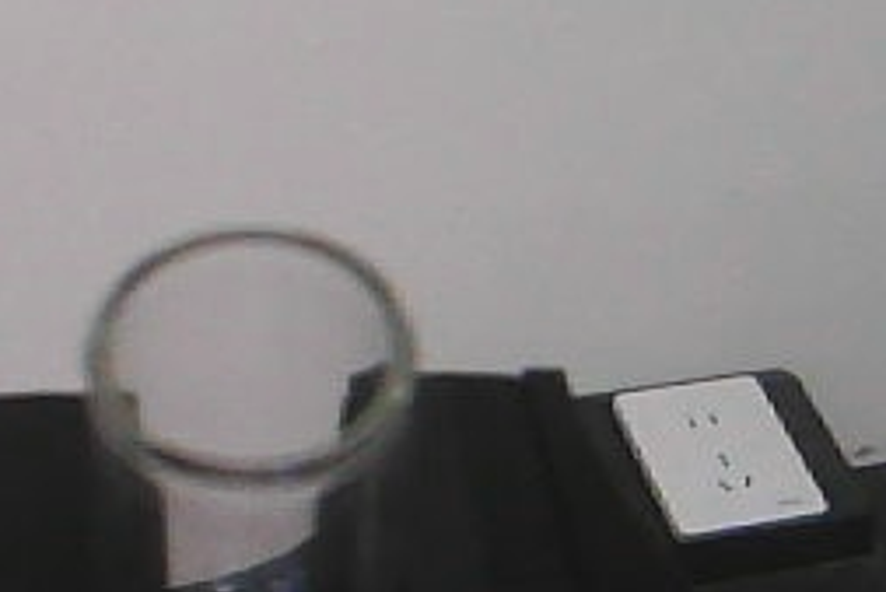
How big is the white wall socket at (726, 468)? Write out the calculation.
True size ≈ 8.4 cm
Edges: (685, 382), (755, 527)
Size in pixels = √((755 - 685)² + (527 - 382)²) = 161 px
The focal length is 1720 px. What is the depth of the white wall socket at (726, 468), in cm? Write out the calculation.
Distance = focal length × true size / size in pixels = 1720 × 8.4 / 161 = 89.7 cm
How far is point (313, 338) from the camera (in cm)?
10.6
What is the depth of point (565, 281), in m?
0.908
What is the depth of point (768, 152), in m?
0.928
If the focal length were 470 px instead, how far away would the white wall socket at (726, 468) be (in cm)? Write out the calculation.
Distance = focal length × true size / size in pixels = 470 × 8.4 / 161 = 24.5 cm
